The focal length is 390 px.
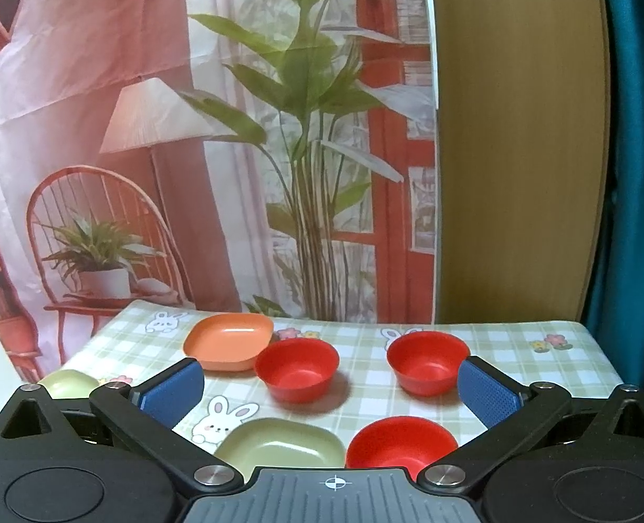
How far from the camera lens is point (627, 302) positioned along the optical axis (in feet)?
1.72

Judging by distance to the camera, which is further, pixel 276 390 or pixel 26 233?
pixel 26 233

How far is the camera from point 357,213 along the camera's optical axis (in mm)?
679

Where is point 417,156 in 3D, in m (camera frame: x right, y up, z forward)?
(0.155, 0.172, 0.617)

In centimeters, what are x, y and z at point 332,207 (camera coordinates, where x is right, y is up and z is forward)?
(1.8, 9.4, 68.2)

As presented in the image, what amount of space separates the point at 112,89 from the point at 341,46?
430 mm

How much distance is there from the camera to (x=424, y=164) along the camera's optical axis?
620 mm

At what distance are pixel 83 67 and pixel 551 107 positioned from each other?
0.87m

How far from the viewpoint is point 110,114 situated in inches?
25.13

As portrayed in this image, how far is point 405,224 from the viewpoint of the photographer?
669 mm

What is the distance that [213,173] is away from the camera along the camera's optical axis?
0.68 metres

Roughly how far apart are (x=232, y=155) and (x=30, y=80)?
0.52 meters

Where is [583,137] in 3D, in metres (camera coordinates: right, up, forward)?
(0.452, 0.218, 0.549)

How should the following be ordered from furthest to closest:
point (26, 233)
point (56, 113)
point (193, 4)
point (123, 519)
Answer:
point (26, 233)
point (56, 113)
point (193, 4)
point (123, 519)

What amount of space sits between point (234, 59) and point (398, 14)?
0.28 m

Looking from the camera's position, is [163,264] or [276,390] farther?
[163,264]

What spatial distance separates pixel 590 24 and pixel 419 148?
0.40 meters

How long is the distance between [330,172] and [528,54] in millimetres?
407

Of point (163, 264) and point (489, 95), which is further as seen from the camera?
point (163, 264)

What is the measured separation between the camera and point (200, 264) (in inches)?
31.16

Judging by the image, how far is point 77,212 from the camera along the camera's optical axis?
0.74 meters

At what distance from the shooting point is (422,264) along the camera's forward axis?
68.9 cm

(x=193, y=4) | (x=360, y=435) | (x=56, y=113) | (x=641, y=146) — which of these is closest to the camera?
(x=360, y=435)
